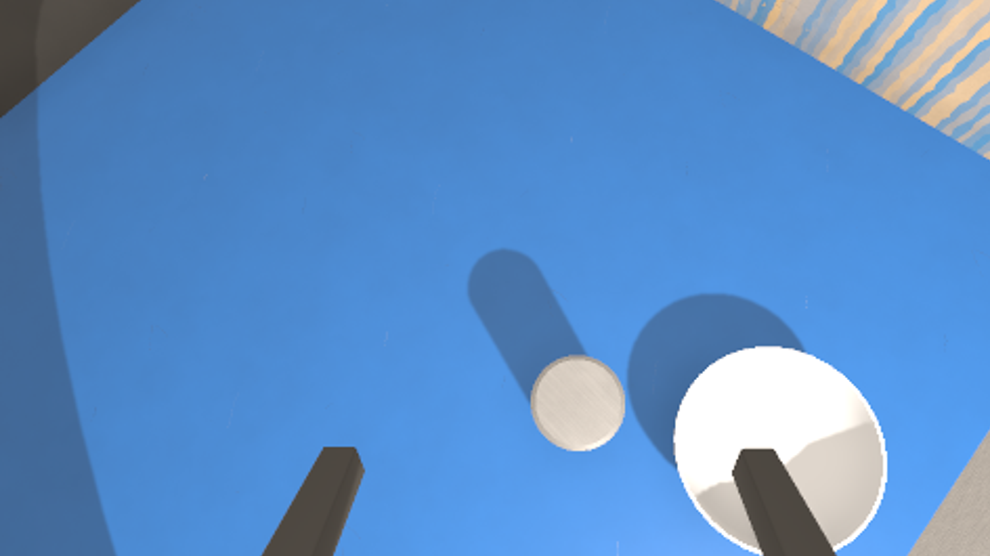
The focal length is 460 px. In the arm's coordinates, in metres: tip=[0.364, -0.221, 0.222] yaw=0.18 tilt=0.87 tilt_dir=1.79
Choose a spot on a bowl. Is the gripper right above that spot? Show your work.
Bowl: pixel (785, 420)
Where the gripper would land if lowered vertically: (559, 437)
Offset right in the picture ≈ 0.217 m
Offset up in the picture ≈ 0.015 m
Picture right, in the arm's axes = (cos(yaw), sin(yaw)) = (cos(0.18), sin(0.18)) = (0.984, 0.179)
Picture up, in the arm's axes = (-sin(yaw), cos(yaw)) = (-0.179, 0.984)
Move = offset right * picture right + offset up * picture up = 0.217 * (0.984, 0.179) + 0.015 * (-0.179, 0.984) = (0.211, 0.054) m
New position = tip + move = (0.364, -0.221) + (0.211, 0.054) = (0.575, -0.167) m
Distance to move = sqrt(0.211^2 + 0.054^2) = 0.218 m
Lined up (within 0.02 m)? 0.218 >= 0.02, so no
